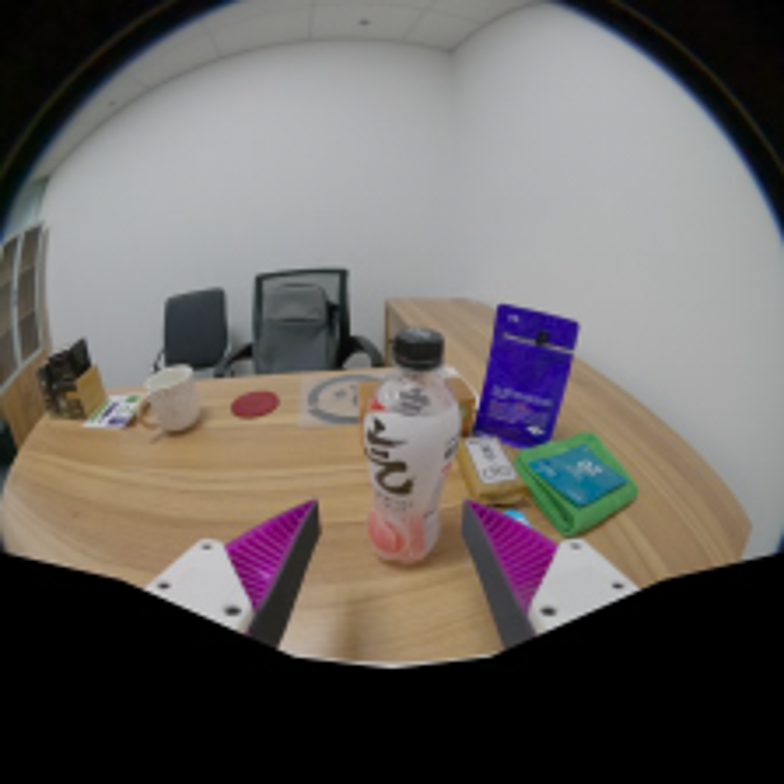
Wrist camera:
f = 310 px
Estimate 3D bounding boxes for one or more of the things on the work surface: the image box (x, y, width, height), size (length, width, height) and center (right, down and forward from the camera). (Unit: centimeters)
1. green cloth: [514, 434, 123, 102]; [14.8, 9.0, 2.8]; [21.1, 12.9, 30.1] cm

